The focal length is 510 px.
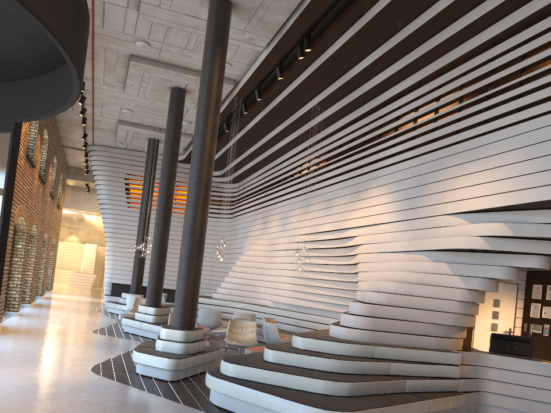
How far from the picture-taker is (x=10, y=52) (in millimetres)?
3049

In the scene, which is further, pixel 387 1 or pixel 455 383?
pixel 387 1

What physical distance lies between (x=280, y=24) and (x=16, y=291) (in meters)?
9.50

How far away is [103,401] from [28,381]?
1285 millimetres

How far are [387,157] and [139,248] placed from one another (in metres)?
7.09

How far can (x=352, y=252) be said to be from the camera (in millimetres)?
10540

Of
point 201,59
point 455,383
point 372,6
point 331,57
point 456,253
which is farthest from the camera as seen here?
point 201,59

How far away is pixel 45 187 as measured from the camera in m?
16.6

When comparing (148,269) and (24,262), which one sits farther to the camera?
(148,269)

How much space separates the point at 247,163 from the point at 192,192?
996cm

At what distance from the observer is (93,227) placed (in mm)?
39487

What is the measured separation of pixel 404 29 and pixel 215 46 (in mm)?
2968

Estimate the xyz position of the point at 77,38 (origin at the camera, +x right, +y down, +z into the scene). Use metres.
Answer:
(-0.87, -0.73, 2.36)

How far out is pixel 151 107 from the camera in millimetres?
14980

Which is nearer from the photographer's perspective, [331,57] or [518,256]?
[518,256]

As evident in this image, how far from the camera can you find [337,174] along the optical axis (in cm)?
1163

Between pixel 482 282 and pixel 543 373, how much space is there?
4.82ft

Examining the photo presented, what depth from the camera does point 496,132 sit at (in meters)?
6.99

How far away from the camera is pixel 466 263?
24.1 ft

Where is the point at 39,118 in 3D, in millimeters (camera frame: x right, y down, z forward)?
(-1487, -547, 3328)

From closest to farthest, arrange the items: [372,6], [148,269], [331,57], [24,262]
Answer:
[372,6], [331,57], [24,262], [148,269]

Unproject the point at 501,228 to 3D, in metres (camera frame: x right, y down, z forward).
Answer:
(2.95, 0.30, 6.72)

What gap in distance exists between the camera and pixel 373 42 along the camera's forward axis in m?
8.95
